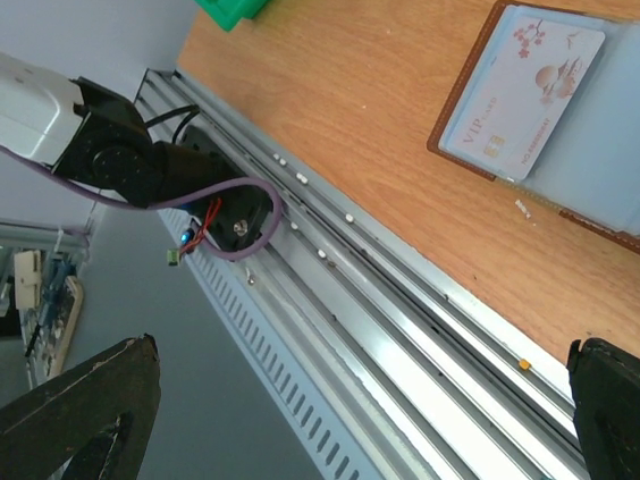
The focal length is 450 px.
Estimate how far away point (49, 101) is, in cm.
31.1
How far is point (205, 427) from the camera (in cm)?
40.1
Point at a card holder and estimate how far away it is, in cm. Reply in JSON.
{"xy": [594, 179], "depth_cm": 20.7}
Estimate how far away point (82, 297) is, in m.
0.664
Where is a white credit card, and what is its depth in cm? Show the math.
Position in the image: (542, 59)
Edges: (482, 166), (562, 24)
Size in the image = √((562 − 482)² + (166 − 24)²) = 163 px
Real size ≈ 8.8 cm
Distance = focal length × real size ÷ size in the image = 450 × 8.8 ÷ 163 = 24.3 cm
